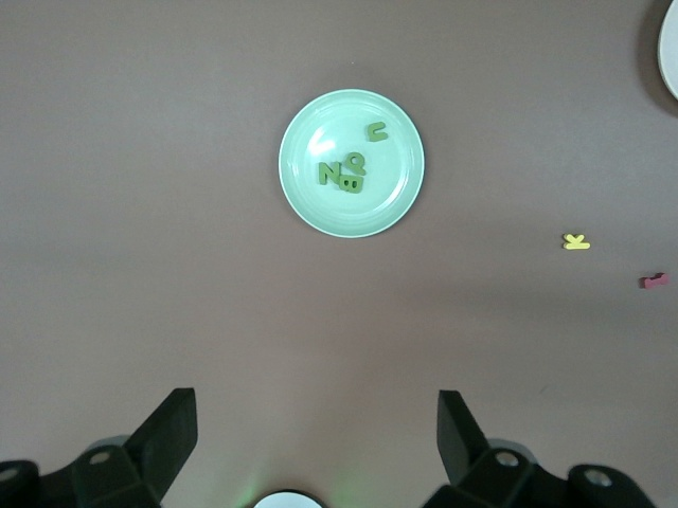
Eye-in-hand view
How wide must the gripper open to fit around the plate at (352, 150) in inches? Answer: 7.8
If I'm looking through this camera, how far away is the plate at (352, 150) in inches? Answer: 22.7
